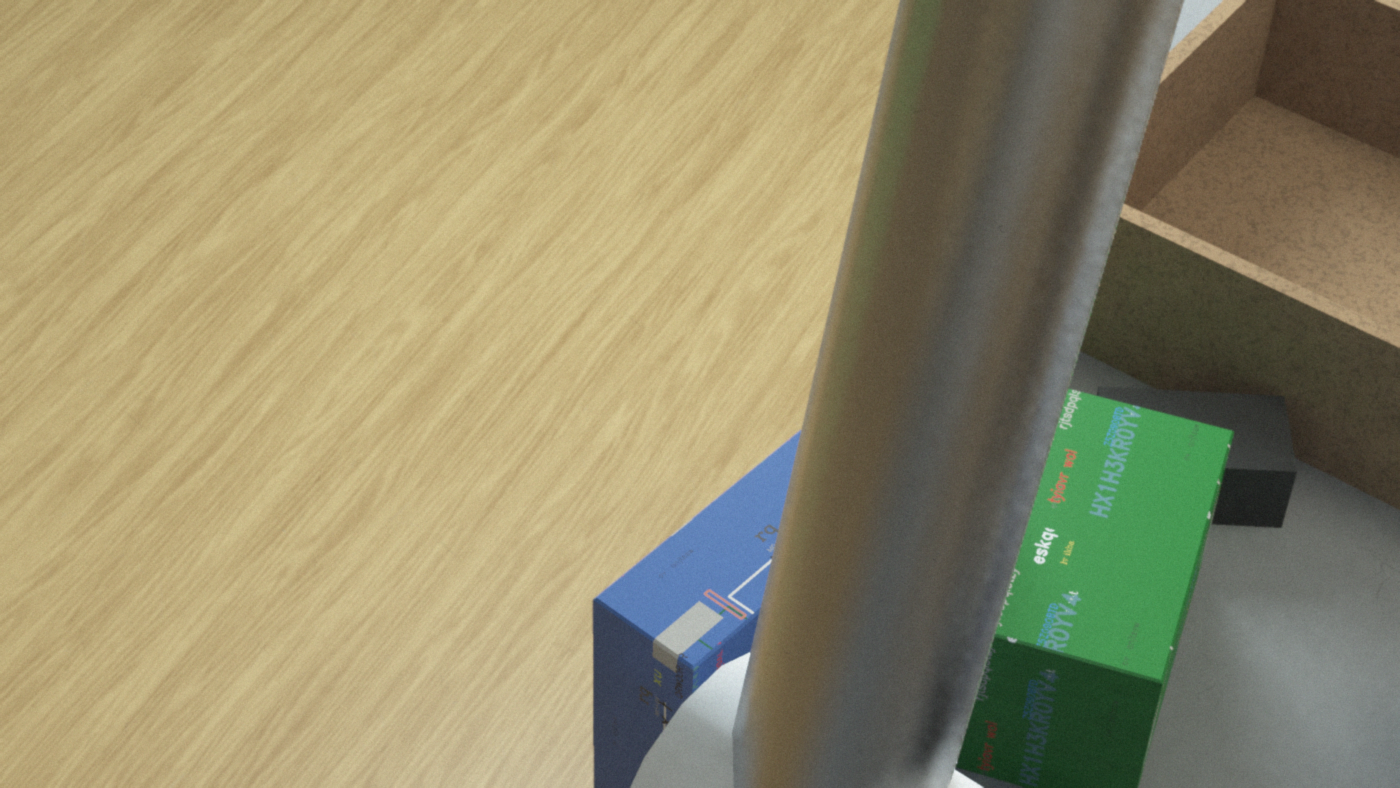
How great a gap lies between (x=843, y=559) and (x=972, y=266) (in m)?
0.082

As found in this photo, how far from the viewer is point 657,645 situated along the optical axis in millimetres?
687

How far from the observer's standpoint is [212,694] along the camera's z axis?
1759mm

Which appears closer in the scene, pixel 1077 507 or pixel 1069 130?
pixel 1069 130

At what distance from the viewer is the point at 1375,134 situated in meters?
1.120

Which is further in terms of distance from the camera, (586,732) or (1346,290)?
(586,732)

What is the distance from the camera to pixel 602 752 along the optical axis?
0.742 m

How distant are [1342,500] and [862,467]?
0.480 metres

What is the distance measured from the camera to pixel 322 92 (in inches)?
88.28

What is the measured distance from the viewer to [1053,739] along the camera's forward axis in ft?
2.788

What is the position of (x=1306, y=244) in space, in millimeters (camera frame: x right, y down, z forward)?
(257, -63, 1077)

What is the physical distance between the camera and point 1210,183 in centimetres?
110.4

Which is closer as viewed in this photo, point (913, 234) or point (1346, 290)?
point (913, 234)

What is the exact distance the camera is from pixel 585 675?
70.08 inches

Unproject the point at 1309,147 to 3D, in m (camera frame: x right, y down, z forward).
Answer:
(0.270, -0.109, 1.124)

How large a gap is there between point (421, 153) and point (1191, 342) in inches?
50.61

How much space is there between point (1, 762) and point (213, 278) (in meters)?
0.497
